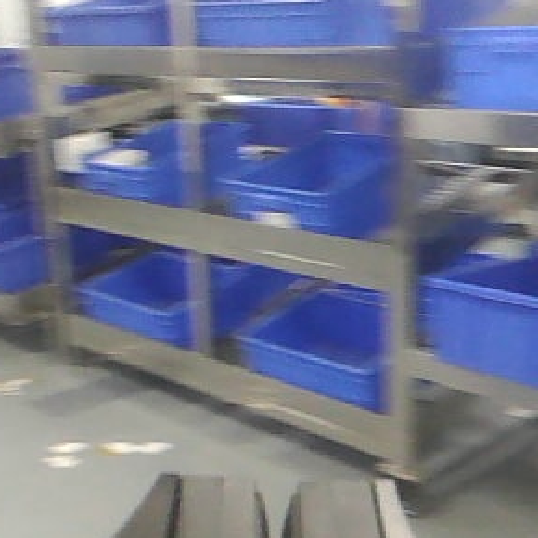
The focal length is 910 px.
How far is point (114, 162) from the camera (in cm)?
244.7
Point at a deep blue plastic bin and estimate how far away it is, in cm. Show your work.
Position in the image: (503, 69)
Edge pixels: (525, 28), (525, 110)
Size in pixels = 110 − 28 = 82 px
Physical size ≈ 14.2 cm
Depth = focal length × physical size ÷ size in pixels = 910 × 14.2 ÷ 82 = 157.6 cm
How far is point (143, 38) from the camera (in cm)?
228.6
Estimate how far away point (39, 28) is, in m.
2.458
